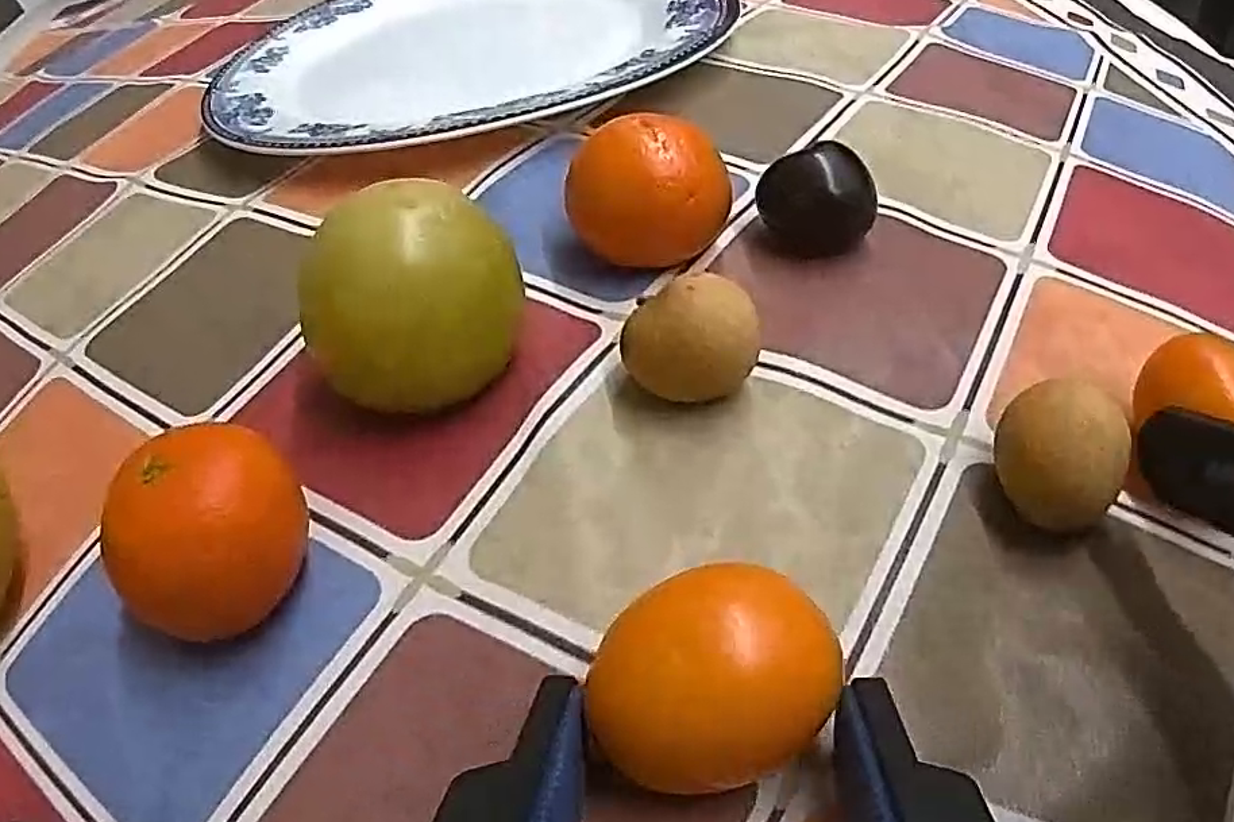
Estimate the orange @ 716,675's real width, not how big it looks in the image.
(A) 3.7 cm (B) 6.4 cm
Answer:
(A)
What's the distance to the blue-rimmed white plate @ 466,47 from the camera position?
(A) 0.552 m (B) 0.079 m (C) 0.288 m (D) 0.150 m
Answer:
(C)
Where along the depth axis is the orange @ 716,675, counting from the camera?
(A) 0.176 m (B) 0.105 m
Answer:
(B)
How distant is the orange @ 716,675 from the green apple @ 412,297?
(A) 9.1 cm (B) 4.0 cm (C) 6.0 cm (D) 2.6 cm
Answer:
(A)
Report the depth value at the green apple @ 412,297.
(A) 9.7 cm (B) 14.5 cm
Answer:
(B)
